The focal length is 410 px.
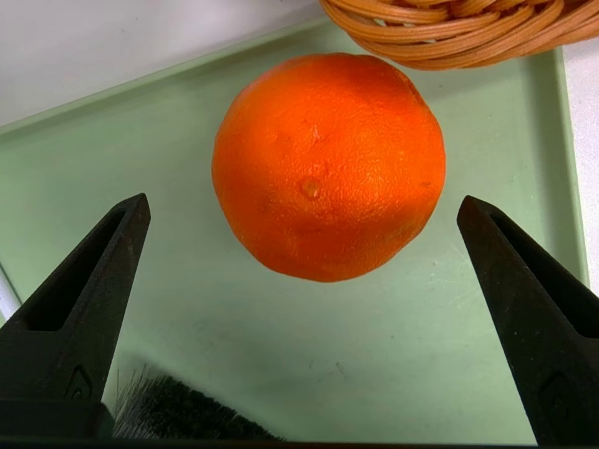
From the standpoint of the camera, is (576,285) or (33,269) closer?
(576,285)

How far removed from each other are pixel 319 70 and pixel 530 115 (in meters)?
0.107

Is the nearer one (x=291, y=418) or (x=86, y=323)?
(x=86, y=323)

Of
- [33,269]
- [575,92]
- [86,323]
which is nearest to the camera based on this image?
[86,323]

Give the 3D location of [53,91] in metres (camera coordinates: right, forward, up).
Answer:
(-0.111, 0.173, 0.060)

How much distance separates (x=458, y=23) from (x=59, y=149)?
171 millimetres

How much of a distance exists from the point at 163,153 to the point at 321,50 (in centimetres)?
8.1

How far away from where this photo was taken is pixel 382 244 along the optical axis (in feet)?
0.378

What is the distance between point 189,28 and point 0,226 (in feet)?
0.439

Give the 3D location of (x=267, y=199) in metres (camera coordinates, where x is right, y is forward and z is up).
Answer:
(-0.009, 0.111, 0.007)

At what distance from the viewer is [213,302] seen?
0.641 ft

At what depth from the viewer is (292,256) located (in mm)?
117

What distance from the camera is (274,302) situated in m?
0.194

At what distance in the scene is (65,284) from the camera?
0.257ft

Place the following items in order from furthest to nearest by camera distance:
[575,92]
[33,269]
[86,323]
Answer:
[33,269] > [575,92] > [86,323]

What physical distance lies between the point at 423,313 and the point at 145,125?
0.154 m

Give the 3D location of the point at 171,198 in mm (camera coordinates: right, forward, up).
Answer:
(-59, 183, 12)

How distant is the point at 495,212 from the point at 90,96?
0.162 m

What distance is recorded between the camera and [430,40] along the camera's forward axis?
8.8 centimetres

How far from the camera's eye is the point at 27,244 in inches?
7.50

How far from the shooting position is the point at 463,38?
8.6 cm

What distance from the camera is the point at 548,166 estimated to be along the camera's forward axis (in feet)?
0.567

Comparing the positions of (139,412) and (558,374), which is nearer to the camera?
(558,374)
